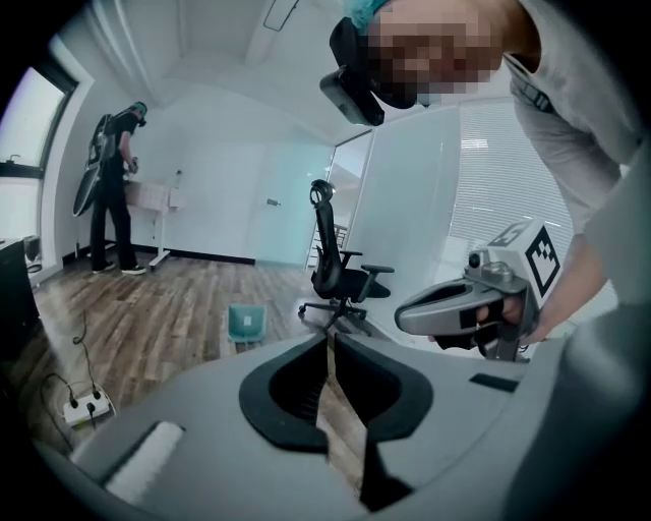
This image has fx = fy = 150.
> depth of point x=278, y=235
243.1 cm.
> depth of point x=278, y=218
235.1 cm.
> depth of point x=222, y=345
75.4 cm.
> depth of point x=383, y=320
142.8 cm.
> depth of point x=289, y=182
227.5 cm.
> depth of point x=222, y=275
167.5 cm.
